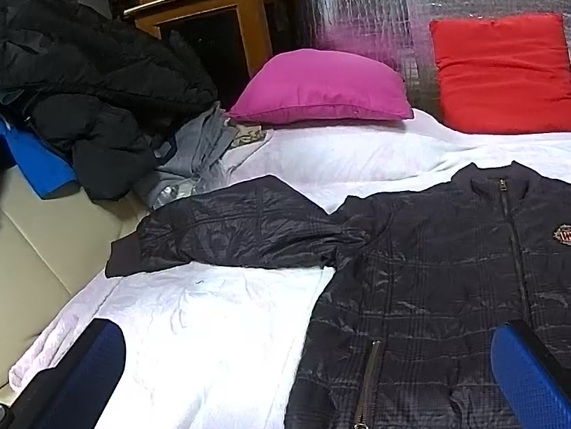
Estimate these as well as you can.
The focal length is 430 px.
Estimate the actual length of the pink cushion at pixel column 293, row 86.
=> 36.6 centimetres
Estimate how far from the lens the red cushion at pixel column 504, row 74 is.
=> 105.2 centimetres
How far are the red cushion at pixel column 504, row 74 and the pink cushion at pixel column 293, row 86 from each other?
=> 58.8 centimetres
I'm trying to figure out if the white sheet at pixel column 215, row 337 or the pink cushion at pixel column 293, row 86 is closer to the camera. Which?
=> The white sheet
